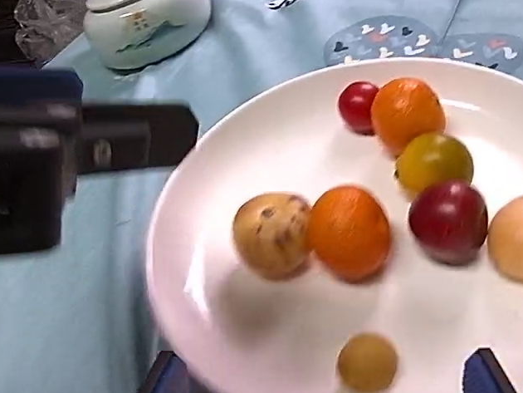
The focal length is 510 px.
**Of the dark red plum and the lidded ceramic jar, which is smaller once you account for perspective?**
The dark red plum.

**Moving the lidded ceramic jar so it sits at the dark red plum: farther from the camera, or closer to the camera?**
Closer.

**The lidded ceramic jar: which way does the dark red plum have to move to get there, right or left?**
Left.

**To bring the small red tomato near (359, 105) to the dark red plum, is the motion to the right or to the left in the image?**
Right.

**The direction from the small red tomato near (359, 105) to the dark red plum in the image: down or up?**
Down.

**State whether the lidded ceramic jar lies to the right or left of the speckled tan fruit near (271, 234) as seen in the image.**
Left.

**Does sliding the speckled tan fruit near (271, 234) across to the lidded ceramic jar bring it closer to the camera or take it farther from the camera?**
Farther.

